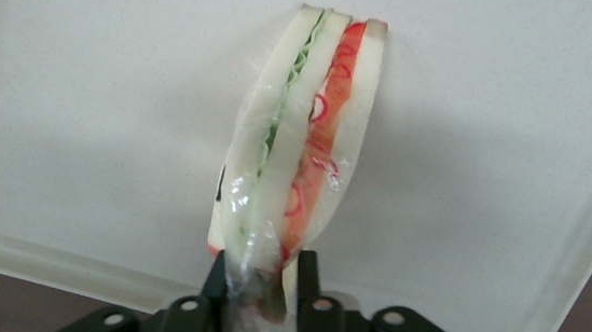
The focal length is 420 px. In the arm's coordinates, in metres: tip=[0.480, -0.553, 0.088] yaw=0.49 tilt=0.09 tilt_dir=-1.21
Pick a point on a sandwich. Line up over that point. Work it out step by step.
Sandwich: pixel (300, 128)
Spot straight below the gripper: (269, 271)
Gap right in the image: about 0.013 m
Gap up in the image: about 0.058 m
Image right, in the arm's axes = (cos(yaw), sin(yaw)) = (cos(0.49), sin(0.49)) = (0.882, 0.471)
Image up, in the arm's axes = (-sin(yaw), cos(yaw)) = (-0.471, 0.882)
Move = gap right * image right + gap up * image up = 0.013 * (0.882, 0.471) + 0.058 * (-0.471, 0.882) = (-0.016, 0.057) m
New position = tip + move = (0.480, -0.553) + (-0.016, 0.057) = (0.464, -0.496) m
Length of the move = sqrt((-0.016)^2 + 0.057^2) = 0.059 m
Lined up to begin with (within 0.02 m)? 0.059 >= 0.02, so no
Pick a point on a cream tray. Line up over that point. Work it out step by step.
Cream tray: pixel (82, 36)
Spot straight below the gripper: (269, 271)
Gap right in the image: about -0.102 m
Gap up in the image: about 0.089 m
Image right, in the arm's axes = (cos(yaw), sin(yaw)) = (cos(0.49), sin(0.49)) = (0.882, 0.471)
Image up, in the arm's axes = (-sin(yaw), cos(yaw)) = (-0.471, 0.882)
Move = gap right * image right + gap up * image up = -0.102 * (0.882, 0.471) + 0.089 * (-0.471, 0.882) = (-0.132, 0.030) m
New position = tip + move = (0.480, -0.553) + (-0.132, 0.030) = (0.348, -0.523) m
Length of the move = sqrt((-0.132)^2 + 0.030^2) = 0.135 m
Lined up to begin with (within 0.02 m)? 0.135 >= 0.02, so no
